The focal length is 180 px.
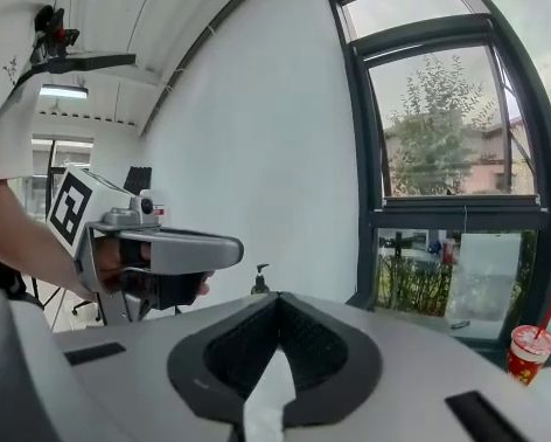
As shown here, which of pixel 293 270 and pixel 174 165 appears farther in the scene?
pixel 174 165

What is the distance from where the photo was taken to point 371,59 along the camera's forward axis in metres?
0.59

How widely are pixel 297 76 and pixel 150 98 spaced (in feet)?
8.38

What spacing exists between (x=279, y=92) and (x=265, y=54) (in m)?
0.32

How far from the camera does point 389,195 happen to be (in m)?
0.64

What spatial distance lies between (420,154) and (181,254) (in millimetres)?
843

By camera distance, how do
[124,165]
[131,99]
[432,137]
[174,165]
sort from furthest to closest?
[124,165]
[131,99]
[174,165]
[432,137]

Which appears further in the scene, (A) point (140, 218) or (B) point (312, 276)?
(B) point (312, 276)

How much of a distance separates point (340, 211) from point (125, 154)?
3839 mm

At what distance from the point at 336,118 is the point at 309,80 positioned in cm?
20.7

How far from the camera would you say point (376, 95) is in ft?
2.09

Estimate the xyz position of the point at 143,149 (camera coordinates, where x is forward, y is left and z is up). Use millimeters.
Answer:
(2739, 2534, 1323)

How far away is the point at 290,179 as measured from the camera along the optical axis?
2.185ft

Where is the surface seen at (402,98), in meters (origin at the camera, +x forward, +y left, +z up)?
(0.569, -0.561, 0.530)

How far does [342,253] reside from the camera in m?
0.60

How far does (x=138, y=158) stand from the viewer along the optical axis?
2.77 metres

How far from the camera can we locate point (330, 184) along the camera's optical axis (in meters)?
0.57

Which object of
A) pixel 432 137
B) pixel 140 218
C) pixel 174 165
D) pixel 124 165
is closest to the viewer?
pixel 140 218

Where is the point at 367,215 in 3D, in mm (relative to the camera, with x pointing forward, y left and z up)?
(643, -359, 17)

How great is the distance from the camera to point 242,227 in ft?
2.78

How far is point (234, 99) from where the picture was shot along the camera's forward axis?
87.3 cm

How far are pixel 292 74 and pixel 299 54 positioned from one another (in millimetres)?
107

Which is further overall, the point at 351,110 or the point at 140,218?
the point at 351,110
